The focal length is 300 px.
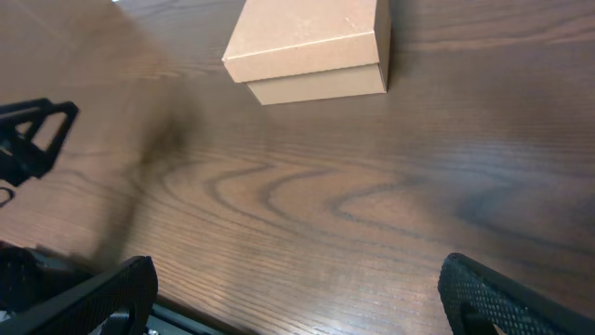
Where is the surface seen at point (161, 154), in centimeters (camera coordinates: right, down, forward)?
(-23.2, -2.1, 52.4)

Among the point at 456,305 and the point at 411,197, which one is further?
the point at 411,197

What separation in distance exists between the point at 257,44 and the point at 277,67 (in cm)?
3.8

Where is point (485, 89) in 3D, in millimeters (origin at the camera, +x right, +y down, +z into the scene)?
(220, -88, 345)

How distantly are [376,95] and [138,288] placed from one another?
1.219ft

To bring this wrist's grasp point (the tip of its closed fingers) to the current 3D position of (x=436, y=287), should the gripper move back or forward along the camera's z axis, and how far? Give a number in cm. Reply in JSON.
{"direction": "forward", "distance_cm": 18.5}

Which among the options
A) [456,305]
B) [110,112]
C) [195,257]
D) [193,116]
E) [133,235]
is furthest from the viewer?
[110,112]

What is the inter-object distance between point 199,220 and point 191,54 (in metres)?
0.379

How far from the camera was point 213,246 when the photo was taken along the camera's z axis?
1.304 feet

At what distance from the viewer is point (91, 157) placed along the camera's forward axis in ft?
1.995

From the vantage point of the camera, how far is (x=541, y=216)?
0.891 feet

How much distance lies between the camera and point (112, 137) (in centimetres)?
61.0

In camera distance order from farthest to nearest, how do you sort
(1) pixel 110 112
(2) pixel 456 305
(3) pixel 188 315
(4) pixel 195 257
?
(1) pixel 110 112
(4) pixel 195 257
(3) pixel 188 315
(2) pixel 456 305

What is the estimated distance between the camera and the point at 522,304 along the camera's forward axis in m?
0.064

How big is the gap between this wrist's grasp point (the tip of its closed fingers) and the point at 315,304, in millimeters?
248

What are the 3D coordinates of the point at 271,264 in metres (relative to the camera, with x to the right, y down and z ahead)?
(-0.028, 0.116, 0.355)

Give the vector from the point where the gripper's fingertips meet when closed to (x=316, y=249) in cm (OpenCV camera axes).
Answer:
(2.5, 5.9, 24.6)

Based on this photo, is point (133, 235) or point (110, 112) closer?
point (133, 235)

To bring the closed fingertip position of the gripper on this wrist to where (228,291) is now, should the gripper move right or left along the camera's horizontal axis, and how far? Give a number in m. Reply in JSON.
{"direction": "left", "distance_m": 0.080}

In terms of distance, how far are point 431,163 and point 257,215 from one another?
8.64 inches

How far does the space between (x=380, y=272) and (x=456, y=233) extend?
8.3 cm

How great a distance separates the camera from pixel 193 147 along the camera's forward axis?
0.498 metres

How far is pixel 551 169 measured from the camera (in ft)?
0.933

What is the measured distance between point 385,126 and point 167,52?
0.536m

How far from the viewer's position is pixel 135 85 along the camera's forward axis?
26.20 inches

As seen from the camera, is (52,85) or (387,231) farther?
(52,85)

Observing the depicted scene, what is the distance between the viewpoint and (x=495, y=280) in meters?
0.074
